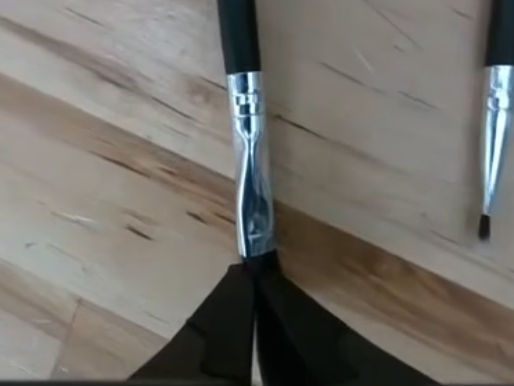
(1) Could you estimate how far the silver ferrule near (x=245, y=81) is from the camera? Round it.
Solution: about 9 centimetres
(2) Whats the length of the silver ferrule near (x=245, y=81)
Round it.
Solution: about 4 centimetres
